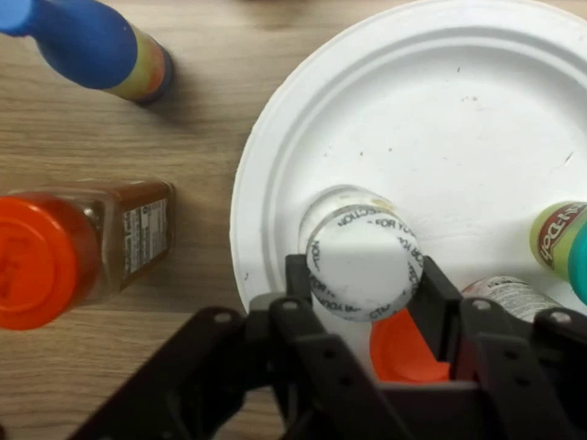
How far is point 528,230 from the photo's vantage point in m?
0.234

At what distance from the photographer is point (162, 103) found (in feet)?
0.764

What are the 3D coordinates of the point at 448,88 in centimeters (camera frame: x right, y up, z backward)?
(7.6, 6.5, -22.5)

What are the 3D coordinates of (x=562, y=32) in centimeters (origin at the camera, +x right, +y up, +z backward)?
(11.8, 8.3, -20.3)

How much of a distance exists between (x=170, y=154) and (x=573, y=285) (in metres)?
0.196

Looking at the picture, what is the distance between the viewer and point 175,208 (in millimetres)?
241

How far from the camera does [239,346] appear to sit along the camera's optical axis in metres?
0.114

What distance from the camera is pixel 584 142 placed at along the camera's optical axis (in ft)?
0.735

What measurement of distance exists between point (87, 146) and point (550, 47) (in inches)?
9.09

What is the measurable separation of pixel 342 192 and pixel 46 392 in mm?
215

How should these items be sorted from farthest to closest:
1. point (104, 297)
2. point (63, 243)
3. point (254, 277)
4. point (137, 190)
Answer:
point (254, 277) → point (137, 190) → point (104, 297) → point (63, 243)

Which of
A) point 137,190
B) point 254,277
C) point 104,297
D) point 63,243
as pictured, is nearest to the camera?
point 63,243

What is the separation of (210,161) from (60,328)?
0.433 feet

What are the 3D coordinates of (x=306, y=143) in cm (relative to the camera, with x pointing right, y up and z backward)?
(0.6, 3.8, -22.5)

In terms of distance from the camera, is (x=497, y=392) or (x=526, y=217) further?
(x=526, y=217)

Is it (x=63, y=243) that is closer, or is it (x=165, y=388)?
(x=165, y=388)

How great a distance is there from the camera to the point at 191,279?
24.7 centimetres

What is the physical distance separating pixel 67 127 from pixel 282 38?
0.404 feet

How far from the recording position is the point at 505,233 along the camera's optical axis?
0.770 ft

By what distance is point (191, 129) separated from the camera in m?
0.234

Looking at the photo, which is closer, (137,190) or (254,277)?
(137,190)

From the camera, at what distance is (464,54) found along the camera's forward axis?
0.707ft

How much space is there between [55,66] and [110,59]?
1.9cm
